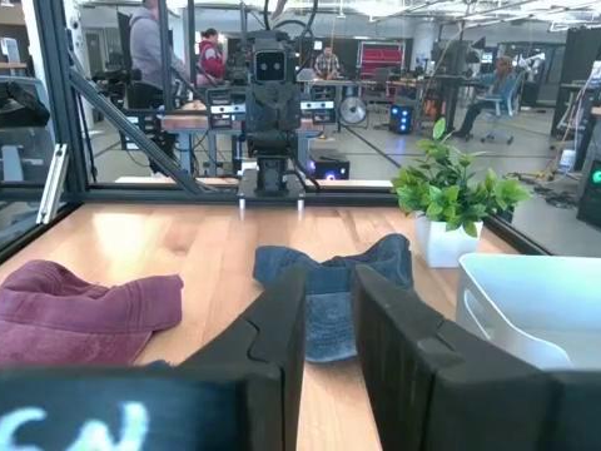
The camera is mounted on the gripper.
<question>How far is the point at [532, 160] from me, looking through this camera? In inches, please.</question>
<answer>~154.2 inches</answer>
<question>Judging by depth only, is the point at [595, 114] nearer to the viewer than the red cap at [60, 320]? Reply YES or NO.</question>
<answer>NO</answer>
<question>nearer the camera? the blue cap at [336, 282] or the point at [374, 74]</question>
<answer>the blue cap at [336, 282]</answer>
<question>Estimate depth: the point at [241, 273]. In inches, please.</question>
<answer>~20.0 inches</answer>
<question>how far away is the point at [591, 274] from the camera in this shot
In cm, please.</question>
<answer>~40.2 centimetres</answer>
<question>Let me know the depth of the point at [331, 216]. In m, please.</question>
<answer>~0.718 metres</answer>
